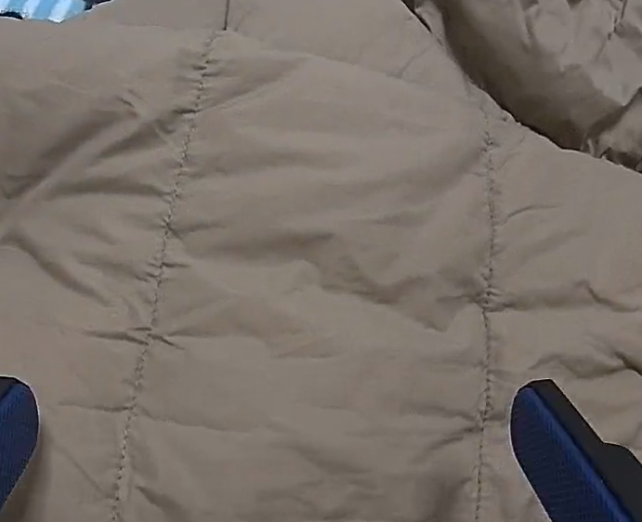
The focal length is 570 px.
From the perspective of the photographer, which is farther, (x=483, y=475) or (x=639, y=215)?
(x=639, y=215)

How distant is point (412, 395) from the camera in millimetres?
157

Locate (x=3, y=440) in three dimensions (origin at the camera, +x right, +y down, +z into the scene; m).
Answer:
(-0.060, 0.036, 0.094)

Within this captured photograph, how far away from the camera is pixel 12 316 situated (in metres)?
0.14

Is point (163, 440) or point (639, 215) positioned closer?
point (163, 440)

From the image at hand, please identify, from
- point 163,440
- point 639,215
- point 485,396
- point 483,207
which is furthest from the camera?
point 639,215

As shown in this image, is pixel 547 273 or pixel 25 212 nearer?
pixel 25 212

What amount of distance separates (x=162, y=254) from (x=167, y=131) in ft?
0.12

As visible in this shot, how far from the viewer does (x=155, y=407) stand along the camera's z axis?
0.459ft

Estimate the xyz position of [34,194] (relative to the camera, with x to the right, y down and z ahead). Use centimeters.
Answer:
(-8.1, -1.8, 14.8)

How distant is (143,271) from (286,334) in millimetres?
43

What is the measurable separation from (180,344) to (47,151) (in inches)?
2.71

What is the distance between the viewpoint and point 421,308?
0.17m

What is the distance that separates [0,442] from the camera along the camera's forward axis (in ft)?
0.30

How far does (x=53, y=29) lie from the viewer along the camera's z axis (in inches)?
6.39

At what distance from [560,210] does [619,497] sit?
136 millimetres

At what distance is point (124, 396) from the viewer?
140 millimetres

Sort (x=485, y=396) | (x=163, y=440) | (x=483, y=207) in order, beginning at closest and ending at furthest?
(x=163, y=440) < (x=485, y=396) < (x=483, y=207)

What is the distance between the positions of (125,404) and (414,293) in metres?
0.09

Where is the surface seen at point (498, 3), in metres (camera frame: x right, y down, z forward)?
(0.072, -0.100, 0.202)

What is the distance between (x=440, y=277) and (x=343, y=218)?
1.35 inches

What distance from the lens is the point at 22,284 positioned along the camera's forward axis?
5.54 inches

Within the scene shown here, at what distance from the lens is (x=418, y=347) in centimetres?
16.2
